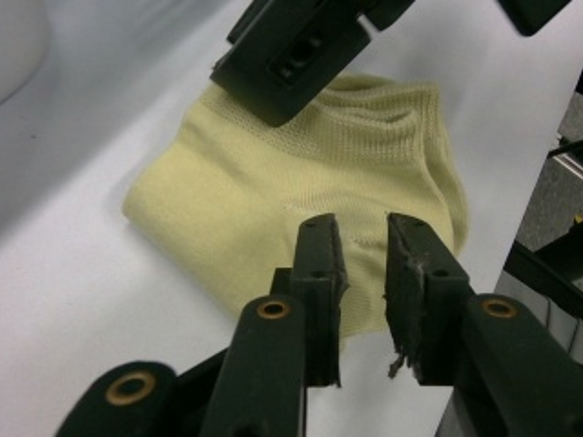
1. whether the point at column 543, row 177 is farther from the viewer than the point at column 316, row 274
yes
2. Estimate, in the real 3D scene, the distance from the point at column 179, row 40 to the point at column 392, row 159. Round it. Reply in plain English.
Straight line: 10 centimetres.
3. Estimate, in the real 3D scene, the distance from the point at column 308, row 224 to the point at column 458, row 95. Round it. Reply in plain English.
Roughly 13 centimetres.
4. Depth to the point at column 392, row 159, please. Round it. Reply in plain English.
Somewhere near 12 centimetres.
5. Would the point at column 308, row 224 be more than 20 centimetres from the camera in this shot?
no
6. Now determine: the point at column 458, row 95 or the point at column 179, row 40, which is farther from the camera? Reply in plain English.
The point at column 458, row 95, by depth.
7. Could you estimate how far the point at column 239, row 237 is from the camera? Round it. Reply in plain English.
10 centimetres.
